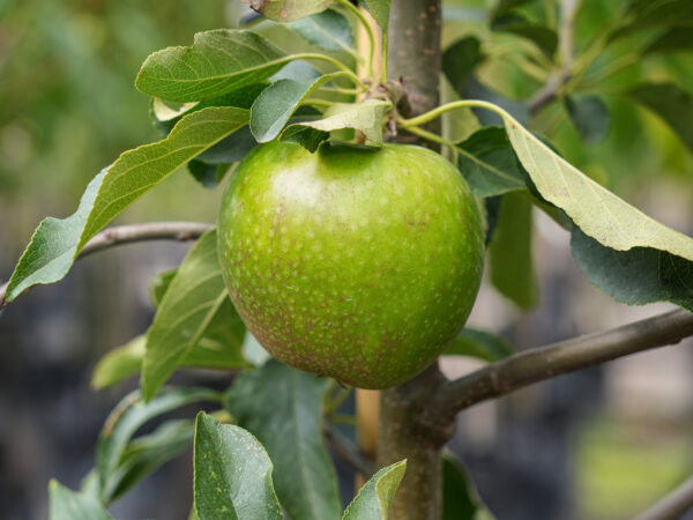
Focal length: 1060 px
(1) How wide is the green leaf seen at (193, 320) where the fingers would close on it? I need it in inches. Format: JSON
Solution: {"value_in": 1.2}
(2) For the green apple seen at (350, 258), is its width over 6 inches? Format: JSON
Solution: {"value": false}
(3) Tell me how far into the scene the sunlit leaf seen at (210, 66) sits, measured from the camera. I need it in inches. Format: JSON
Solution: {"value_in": 12.5}
